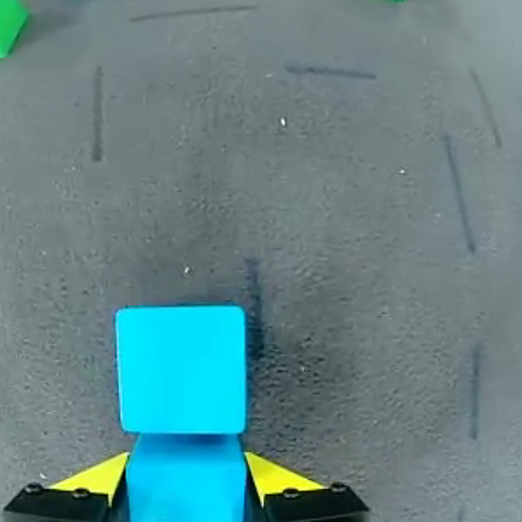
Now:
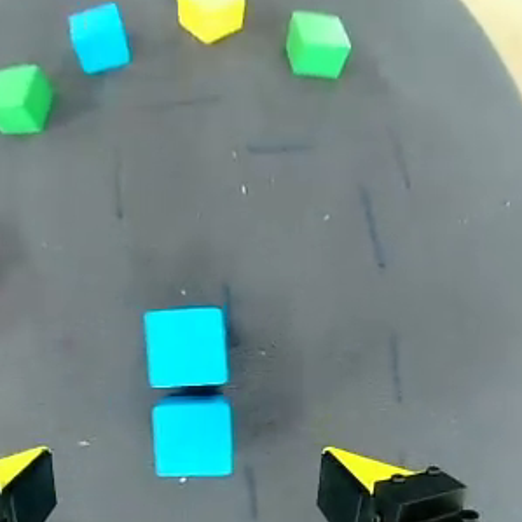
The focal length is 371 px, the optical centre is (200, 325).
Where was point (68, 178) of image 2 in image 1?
[33, 111]
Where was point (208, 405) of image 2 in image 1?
[212, 464]
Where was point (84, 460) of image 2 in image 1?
hidden
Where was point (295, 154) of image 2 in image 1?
[354, 83]
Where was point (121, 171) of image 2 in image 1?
[103, 97]
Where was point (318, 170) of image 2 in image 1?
[386, 107]
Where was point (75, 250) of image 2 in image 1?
[34, 207]
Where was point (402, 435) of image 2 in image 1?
[467, 481]
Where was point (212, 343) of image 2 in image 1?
[223, 365]
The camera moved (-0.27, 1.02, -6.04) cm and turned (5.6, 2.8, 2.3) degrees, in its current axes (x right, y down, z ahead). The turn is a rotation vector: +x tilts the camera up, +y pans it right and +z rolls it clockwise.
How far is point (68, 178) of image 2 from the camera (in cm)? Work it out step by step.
In image 1: (33, 111)
Lens distortion: too large to triangulate
Estimated depth ~ 18.0 cm
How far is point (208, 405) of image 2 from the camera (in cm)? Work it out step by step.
In image 1: (212, 464)
Lens distortion: too large to triangulate
Estimated depth ~ 14.1 cm
